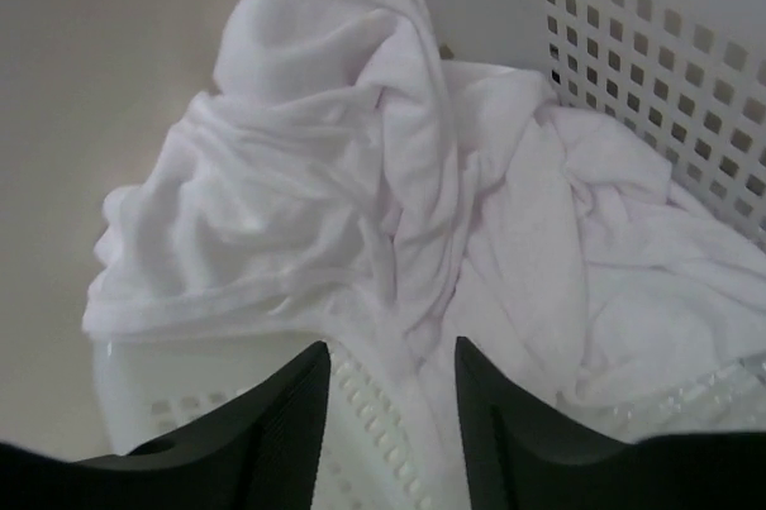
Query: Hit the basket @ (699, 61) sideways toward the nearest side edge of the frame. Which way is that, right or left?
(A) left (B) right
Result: (B)
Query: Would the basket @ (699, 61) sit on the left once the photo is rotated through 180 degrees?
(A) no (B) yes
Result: (B)
